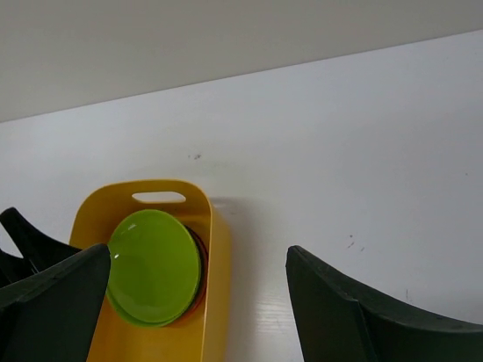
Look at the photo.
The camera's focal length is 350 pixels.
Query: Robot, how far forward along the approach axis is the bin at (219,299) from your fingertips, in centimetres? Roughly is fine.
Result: 11 cm forward.
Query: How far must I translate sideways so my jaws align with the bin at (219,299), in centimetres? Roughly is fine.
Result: It's 2 cm to the right.
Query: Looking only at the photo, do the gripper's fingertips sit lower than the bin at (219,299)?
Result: No.
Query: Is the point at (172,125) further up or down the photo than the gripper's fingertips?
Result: In the photo, the point at (172,125) appears further up.
